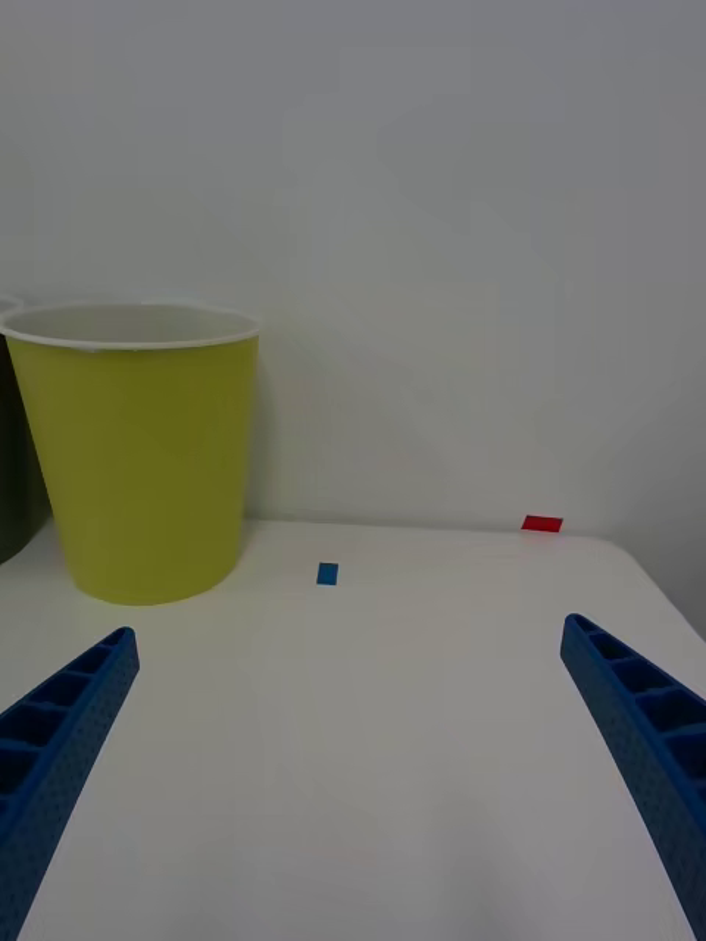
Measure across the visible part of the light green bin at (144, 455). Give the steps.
Real size: about 28.2 cm
Edges: (129, 305), (129, 605)
Size in the image = 605 - 305 = 300 px
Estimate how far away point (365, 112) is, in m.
0.476
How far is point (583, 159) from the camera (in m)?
0.471
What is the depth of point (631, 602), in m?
0.506
